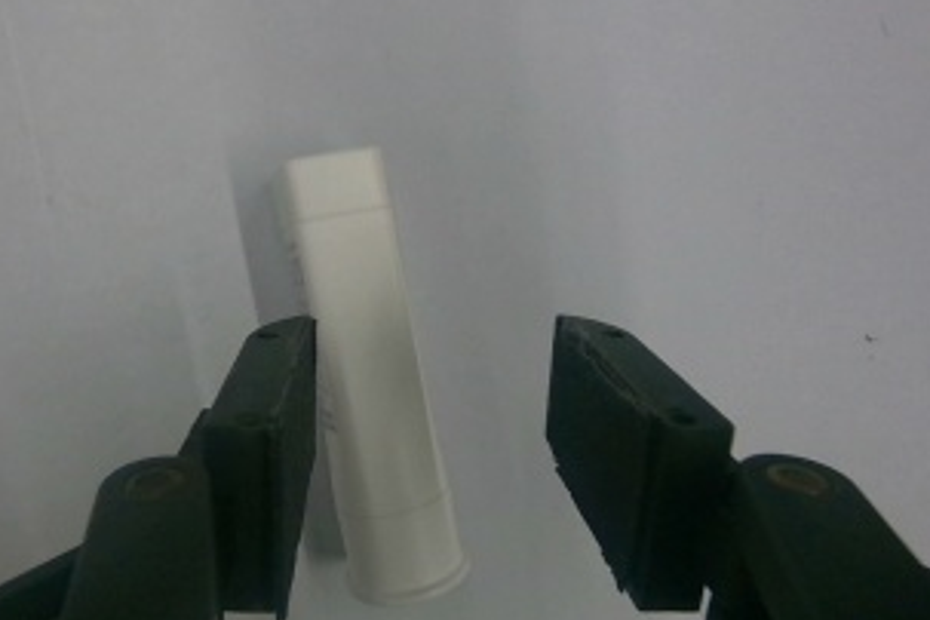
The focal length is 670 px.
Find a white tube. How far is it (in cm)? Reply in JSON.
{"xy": [369, 379], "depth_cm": 13.0}
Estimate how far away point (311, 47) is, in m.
0.142
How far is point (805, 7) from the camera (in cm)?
17.7
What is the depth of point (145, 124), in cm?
13.4
